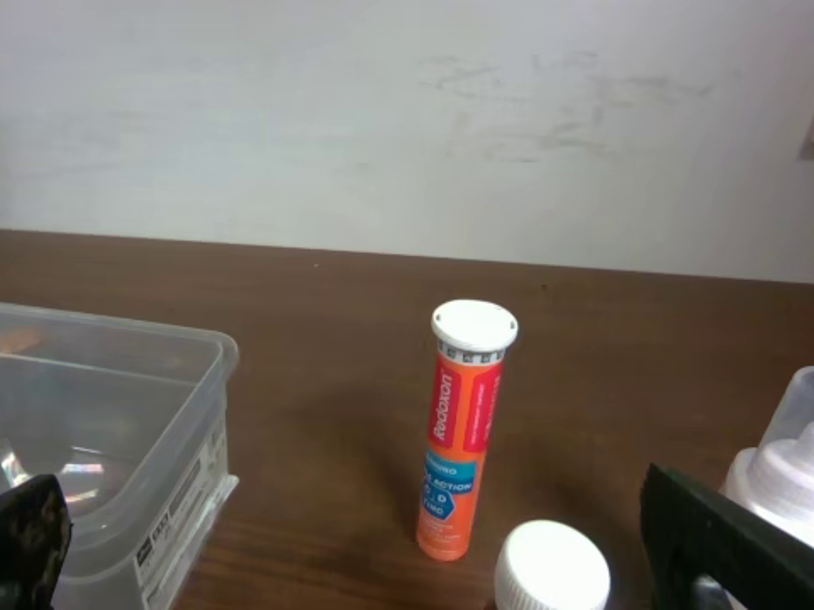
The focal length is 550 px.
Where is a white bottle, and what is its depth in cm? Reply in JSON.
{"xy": [799, 480], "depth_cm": 18.1}
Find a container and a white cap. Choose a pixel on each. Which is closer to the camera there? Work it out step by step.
Container: pixel (475, 327), depth: about 22.0 cm
White cap: pixel (550, 566), depth: about 15.1 cm
Compare the depths: 15.1 < 22.0
Closer: white cap
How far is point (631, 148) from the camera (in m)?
0.522
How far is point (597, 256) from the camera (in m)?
0.577
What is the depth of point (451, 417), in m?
0.235
